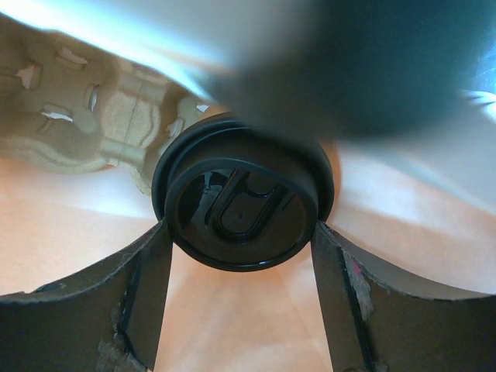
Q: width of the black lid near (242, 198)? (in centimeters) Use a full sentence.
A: The span of the black lid near (242, 198) from edge to edge is 7.8 centimeters.
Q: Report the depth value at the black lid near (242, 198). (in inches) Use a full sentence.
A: The black lid near (242, 198) lies at roughly 5.5 inches from the camera.
